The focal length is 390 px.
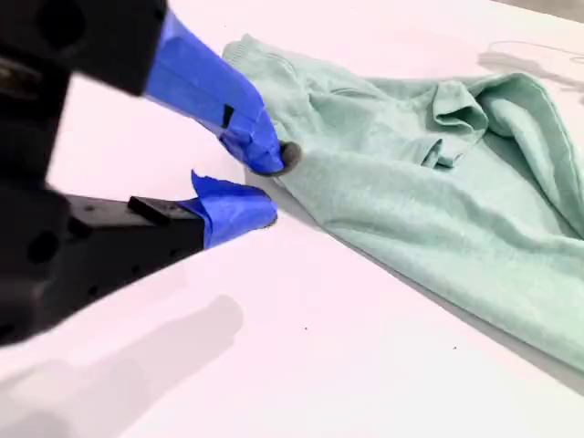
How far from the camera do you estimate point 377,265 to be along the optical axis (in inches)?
6.78

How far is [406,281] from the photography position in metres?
0.166

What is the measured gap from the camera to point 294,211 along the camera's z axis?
19.8 centimetres

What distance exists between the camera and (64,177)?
20.9cm

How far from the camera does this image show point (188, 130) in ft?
0.836

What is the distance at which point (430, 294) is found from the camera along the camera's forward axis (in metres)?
0.163

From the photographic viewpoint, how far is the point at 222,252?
0.576 ft

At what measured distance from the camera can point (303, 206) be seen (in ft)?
0.654

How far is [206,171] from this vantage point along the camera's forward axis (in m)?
0.221
